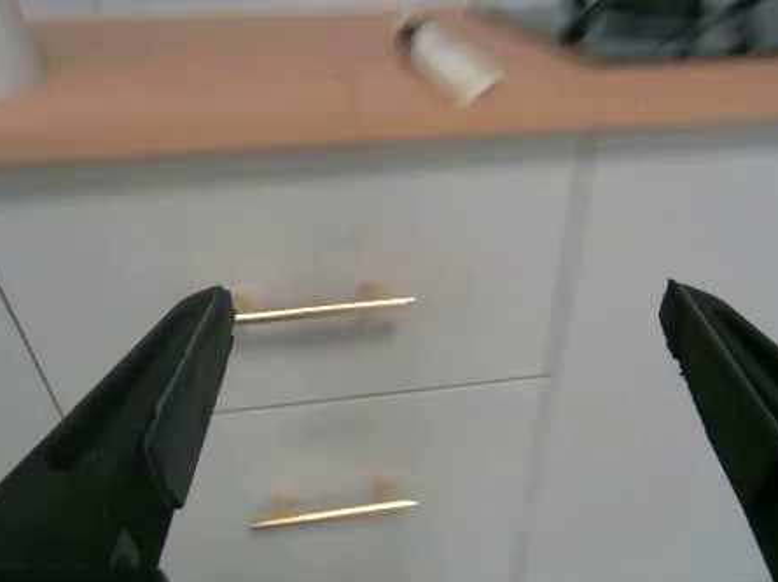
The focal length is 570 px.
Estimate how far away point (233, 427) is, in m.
0.52
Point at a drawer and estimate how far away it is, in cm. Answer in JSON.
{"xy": [429, 221], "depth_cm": 44.6}
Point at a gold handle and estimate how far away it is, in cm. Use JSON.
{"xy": [389, 505], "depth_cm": 60.3}
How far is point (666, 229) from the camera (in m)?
0.50
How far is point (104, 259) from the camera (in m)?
0.41
